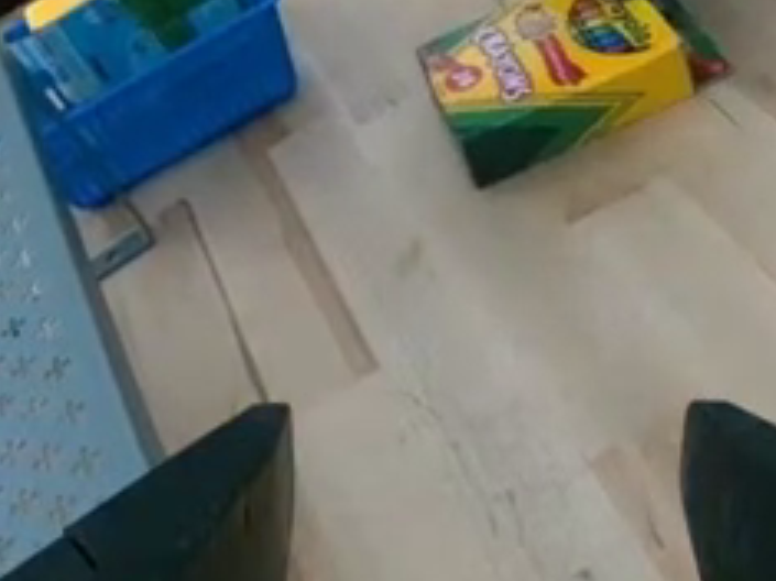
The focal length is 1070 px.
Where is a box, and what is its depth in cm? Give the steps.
Location: (553, 74)
Endpoints: (446, 118), (685, 14)
Size in the image = sqrt((685 - 446)^2 + (118 - 14)^2) = 261 px
Actual size: about 10.9 cm
Depth = focal length * actual size / size in the image = 1070 * 10.9 / 261 = 44.7 cm
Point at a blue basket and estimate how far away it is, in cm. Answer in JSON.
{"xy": [222, 80], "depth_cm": 50.5}
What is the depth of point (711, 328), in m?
0.358
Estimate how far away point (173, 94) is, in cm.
49.9
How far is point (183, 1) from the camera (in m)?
0.535
